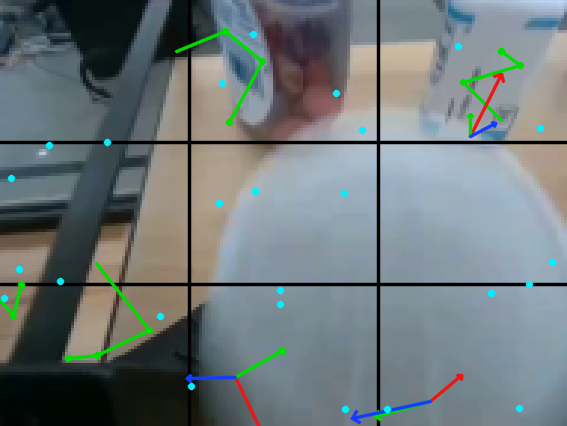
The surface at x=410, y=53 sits 212 mm from the camera.
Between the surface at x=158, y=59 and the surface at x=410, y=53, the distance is 135 mm.
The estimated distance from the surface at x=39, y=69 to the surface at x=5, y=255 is 2307 mm.
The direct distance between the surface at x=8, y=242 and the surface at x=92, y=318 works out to 119 mm.
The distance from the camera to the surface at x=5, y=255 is 328 mm.
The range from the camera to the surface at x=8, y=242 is 337 mm.
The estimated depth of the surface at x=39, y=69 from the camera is 2180 mm.
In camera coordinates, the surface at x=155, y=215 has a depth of 149 mm.
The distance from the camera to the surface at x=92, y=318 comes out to 287 mm.
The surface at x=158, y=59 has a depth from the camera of 174 mm.
